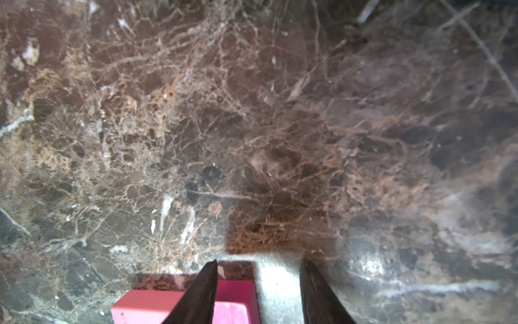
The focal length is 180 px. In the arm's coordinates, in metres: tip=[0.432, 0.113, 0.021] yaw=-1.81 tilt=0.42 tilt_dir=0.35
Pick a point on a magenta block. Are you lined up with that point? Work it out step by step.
Magenta block: at (238, 297)
Going straight down, the gripper lands at: (260, 261)
Gap right in the picture: about -0.010 m
Gap up in the picture: about -0.014 m
Picture right, in the arm's axes = (cos(yaw), sin(yaw)) = (cos(-1.81), sin(-1.81)) = (-0.237, -0.972)
Picture up, in the arm's axes = (-sin(yaw), cos(yaw)) = (0.972, -0.237)
Move = gap right * picture right + gap up * picture up = -0.010 * (-0.237, -0.972) + (-0.014) * (0.972, -0.237) = (-0.011, 0.013) m
Goal = tip + move = (0.432, 0.113) + (-0.011, 0.013) = (0.421, 0.126) m
Distance to move = sqrt((-0.011)^2 + 0.013^2) = 0.017 m
Lined up (within 0.02 m)? 0.017 < 0.02, so yes
